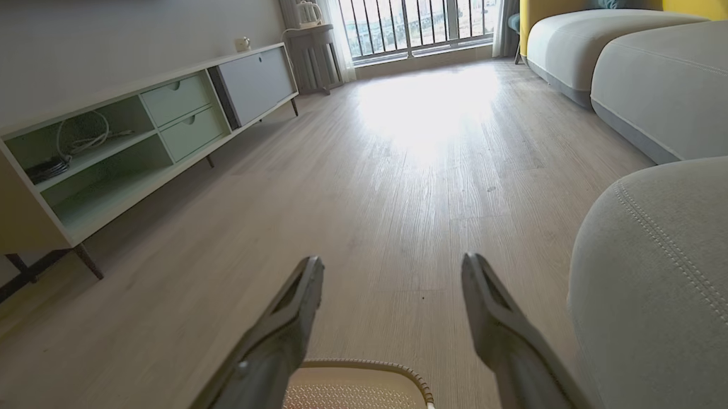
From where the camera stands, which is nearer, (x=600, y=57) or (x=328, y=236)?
(x=328, y=236)

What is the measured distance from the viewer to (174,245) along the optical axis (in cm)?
126.4

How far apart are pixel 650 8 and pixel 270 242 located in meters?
2.191

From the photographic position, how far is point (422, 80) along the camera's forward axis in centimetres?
280.9

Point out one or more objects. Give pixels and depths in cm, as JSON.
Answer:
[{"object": "low cabinet", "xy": [113, 145], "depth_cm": 126.7}]

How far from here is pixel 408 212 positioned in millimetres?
1098

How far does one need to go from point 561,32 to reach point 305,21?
1.973 m

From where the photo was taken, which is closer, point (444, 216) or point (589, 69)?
point (444, 216)

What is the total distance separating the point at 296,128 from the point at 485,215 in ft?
5.300

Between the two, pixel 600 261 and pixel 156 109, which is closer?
pixel 600 261

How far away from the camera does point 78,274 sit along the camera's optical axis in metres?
1.230

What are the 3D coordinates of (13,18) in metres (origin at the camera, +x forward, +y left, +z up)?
(1.228, 1.217, 0.647)

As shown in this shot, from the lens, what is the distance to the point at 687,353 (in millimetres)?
262

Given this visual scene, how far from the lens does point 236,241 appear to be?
119.0cm

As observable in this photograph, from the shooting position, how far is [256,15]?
2648 mm

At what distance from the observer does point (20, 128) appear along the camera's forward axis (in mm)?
950

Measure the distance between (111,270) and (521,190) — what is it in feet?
4.493

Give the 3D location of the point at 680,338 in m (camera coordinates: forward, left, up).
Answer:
(0.272, -0.271, -0.115)
